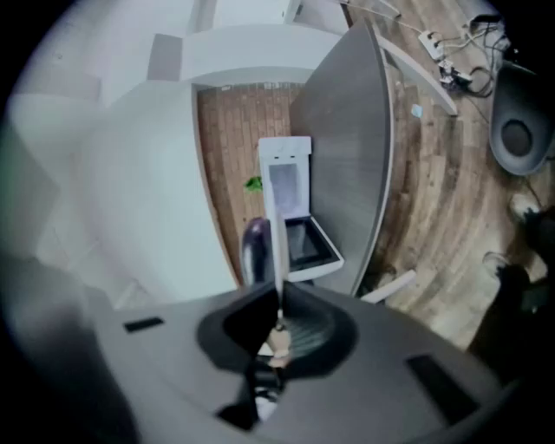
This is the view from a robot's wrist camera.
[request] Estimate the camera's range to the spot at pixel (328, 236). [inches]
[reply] That's 21.5 in.
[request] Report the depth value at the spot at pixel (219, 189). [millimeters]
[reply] Maybe 936 mm.
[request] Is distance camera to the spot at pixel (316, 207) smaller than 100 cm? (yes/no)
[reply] yes
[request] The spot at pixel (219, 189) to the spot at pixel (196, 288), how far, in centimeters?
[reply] Just about 108.0 cm.
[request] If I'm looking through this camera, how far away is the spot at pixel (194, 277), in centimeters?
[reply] 109.6 cm, roughly.
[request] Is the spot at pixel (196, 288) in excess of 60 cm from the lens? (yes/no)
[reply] yes
